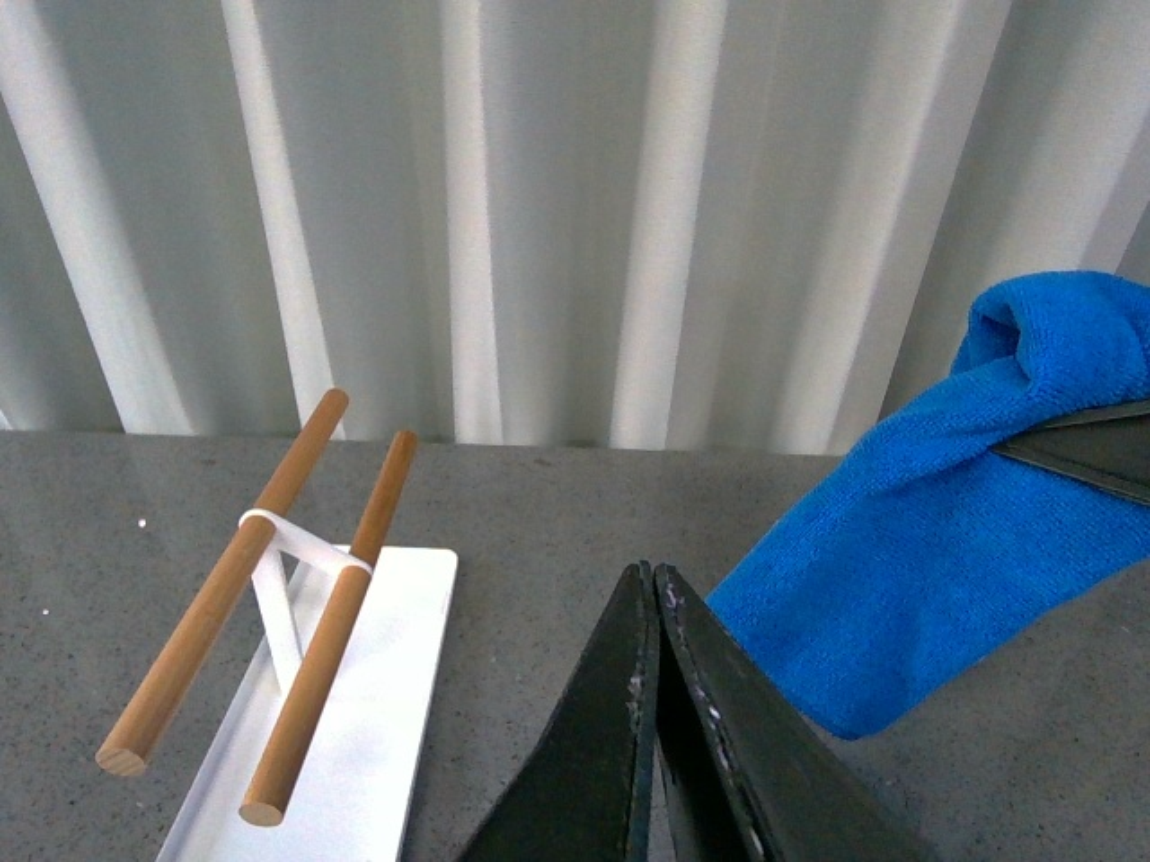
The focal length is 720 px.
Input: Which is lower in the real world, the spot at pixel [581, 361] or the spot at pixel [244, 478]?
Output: the spot at pixel [244, 478]
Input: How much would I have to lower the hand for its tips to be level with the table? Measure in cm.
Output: 27.2 cm
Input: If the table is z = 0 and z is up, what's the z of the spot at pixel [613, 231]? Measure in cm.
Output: 19.5 cm
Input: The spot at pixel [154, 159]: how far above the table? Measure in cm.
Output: 23.7 cm
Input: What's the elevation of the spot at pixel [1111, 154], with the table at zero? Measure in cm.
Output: 27.8 cm
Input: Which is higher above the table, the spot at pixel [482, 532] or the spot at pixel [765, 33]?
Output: the spot at pixel [765, 33]
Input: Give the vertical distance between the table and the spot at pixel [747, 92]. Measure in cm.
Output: 30.4 cm
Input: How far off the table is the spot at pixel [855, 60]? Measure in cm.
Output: 32.7 cm
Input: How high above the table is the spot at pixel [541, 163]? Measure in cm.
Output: 24.8 cm
